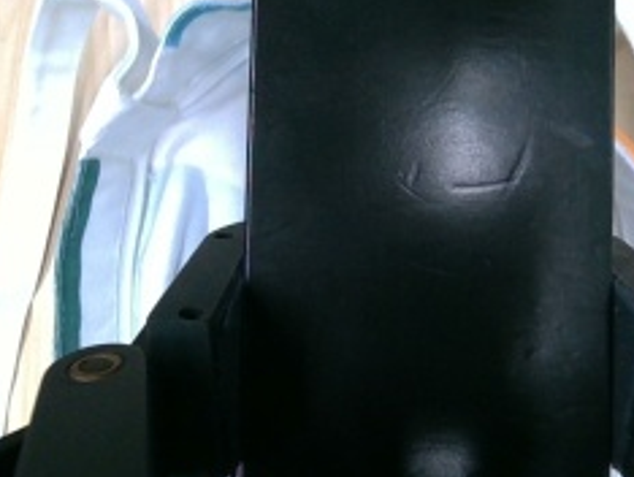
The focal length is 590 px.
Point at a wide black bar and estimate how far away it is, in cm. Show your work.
Location: (429, 315)
Opposite edges: (248, 262), (608, 265)
Apparent size = sqrt((608 - 248)^2 + (265 - 262)^2) = 360 px
Physical size: about 5.0 cm
Depth = focal length * physical size / apparent size = 590 * 5.0 / 360 = 8.2 cm
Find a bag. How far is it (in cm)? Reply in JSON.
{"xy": [158, 191], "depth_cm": 22.8}
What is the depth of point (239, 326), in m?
0.08
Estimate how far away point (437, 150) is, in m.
0.08
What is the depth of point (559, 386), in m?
0.08
